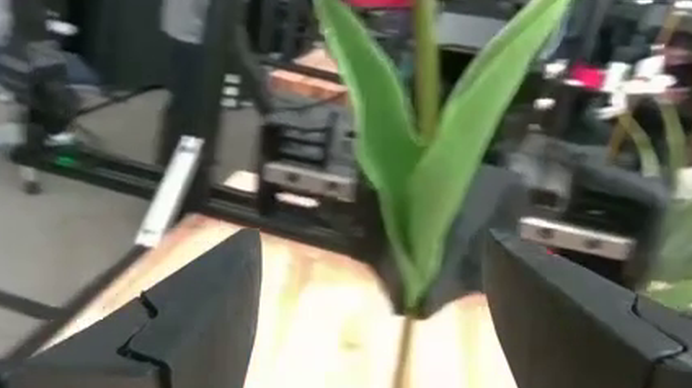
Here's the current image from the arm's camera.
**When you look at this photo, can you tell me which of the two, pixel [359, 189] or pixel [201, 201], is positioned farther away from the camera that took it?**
pixel [201, 201]

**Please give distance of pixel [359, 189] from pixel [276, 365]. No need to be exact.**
about 306 mm

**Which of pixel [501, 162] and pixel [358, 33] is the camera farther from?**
pixel [501, 162]

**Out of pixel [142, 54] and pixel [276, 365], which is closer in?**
pixel [276, 365]

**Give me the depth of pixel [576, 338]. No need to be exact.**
about 77 mm

